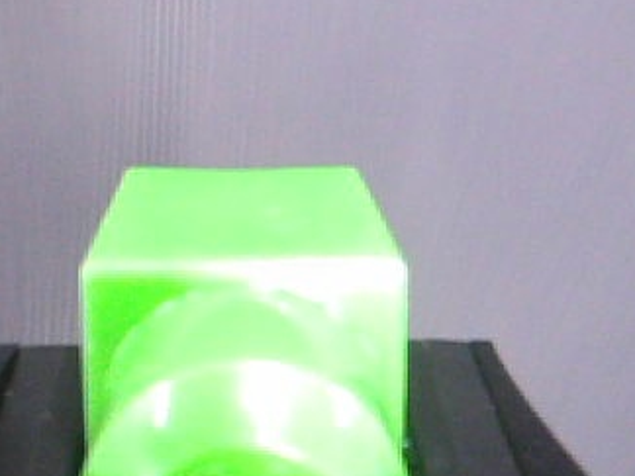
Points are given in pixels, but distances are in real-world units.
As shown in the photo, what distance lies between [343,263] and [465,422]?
0.80 inches

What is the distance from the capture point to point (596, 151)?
25.3 cm

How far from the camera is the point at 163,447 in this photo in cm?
8.4

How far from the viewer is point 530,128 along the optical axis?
251 mm

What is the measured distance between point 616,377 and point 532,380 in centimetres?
2.0

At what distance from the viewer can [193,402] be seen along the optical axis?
3.31 inches

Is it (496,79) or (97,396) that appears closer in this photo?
(97,396)

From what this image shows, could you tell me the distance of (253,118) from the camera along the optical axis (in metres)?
0.245

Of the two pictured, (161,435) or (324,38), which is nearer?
(161,435)

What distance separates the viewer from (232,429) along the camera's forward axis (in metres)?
0.084

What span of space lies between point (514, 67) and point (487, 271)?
0.170 feet

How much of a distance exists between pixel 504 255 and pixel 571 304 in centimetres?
2.0

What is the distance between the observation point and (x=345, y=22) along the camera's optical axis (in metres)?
0.245

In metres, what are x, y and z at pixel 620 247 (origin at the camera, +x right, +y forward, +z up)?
(0.075, 0.254, -0.002)

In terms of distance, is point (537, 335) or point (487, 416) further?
point (537, 335)

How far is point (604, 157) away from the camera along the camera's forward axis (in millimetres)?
253

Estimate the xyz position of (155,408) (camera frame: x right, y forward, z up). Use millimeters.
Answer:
(-14, 84, -14)

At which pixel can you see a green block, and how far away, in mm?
[240, 257], 95 mm
